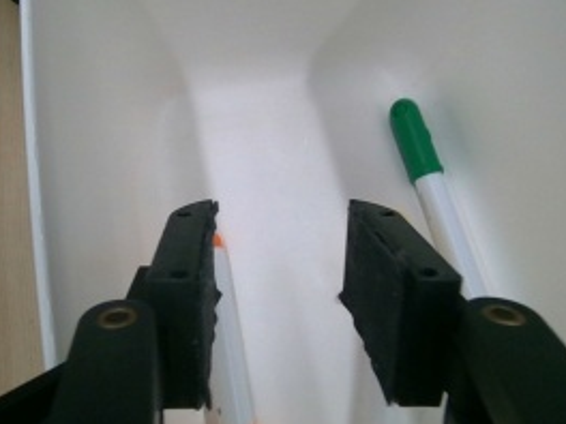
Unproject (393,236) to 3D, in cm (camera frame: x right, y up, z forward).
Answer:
(2.0, -0.4, 8.6)

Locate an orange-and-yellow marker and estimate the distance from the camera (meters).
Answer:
(230, 324), 0.218 meters

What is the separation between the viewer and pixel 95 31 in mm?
166

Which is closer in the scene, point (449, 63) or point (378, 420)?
point (378, 420)

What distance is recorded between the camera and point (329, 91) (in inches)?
10.44

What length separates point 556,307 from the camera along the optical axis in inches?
8.60

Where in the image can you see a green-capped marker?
(419, 150)

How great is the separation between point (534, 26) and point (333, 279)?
13.9cm

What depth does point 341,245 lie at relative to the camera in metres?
0.242

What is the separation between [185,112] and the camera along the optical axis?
0.813ft

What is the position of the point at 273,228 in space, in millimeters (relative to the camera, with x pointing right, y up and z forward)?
(-5, -8, 240)

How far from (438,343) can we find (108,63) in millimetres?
165

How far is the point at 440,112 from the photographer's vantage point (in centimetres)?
25.8

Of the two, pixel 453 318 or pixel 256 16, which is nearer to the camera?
pixel 453 318

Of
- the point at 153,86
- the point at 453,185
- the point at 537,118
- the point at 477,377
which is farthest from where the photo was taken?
the point at 453,185

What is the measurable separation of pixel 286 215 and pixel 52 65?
0.500 feet

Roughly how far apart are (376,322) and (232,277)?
14.9cm

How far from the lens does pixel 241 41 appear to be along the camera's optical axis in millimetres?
235

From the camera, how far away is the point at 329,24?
0.241 m
